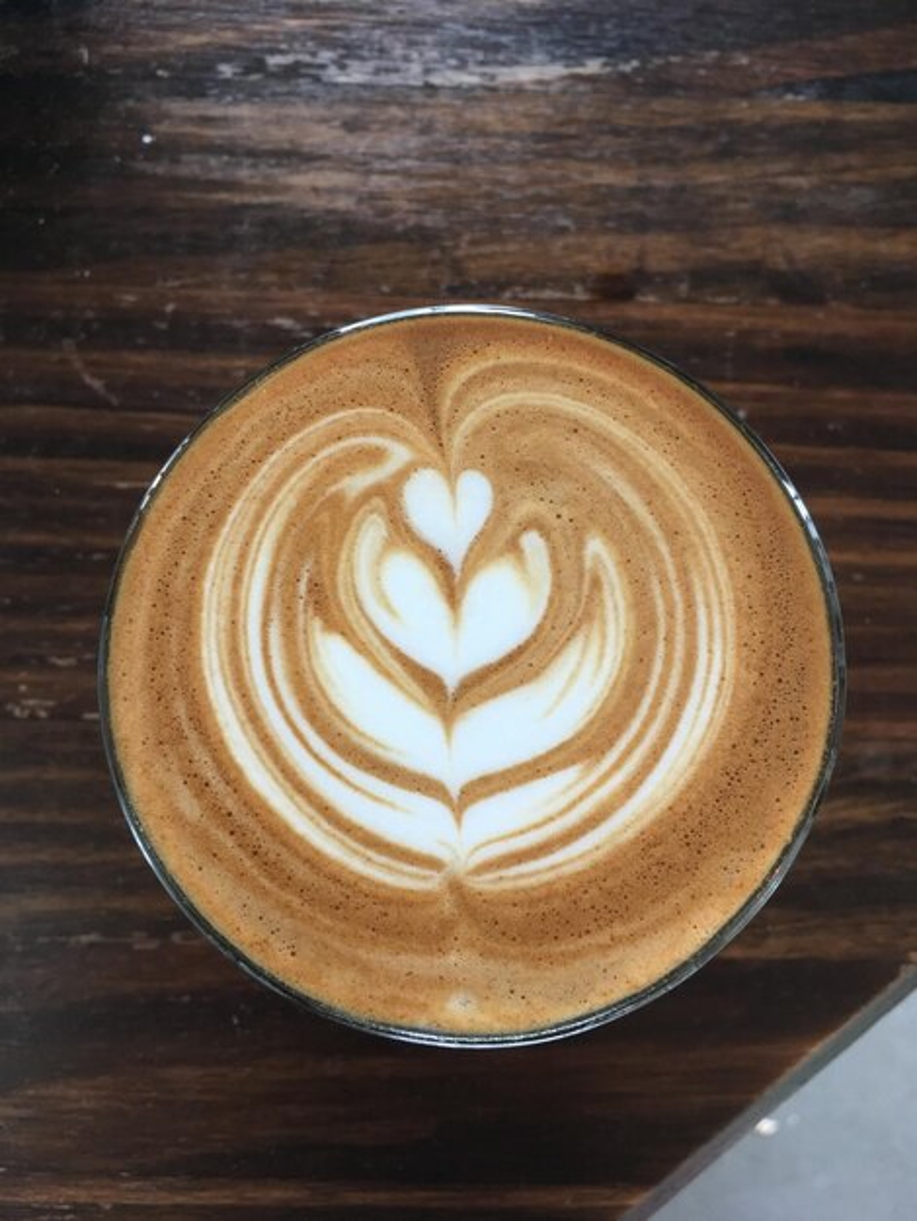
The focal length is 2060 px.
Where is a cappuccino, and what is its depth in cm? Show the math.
Position in the image: (469, 671)
Endpoints: (118, 759), (826, 584)
Size in the image = sqrt((826 - 118)**2 + (759 - 584)**2) = 729 px
Physical size ~ 8.6 cm
Distance from the camera = focal length * physical size / size in the image = 2060 * 8.6 / 729 = 24.3 cm
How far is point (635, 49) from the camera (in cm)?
29.2
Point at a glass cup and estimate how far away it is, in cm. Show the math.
Position in the image: (654, 984)
Endpoints: (168, 890), (824, 551)
Size in the image = sqrt((824 - 168)**2 + (890 - 551)**2) = 738 px
Physical size ~ 8.5 cm
Distance from the camera = focal length * physical size / size in the image = 2060 * 8.5 / 738 = 23.7 cm
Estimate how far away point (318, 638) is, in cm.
24.4
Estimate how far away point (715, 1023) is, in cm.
26.2
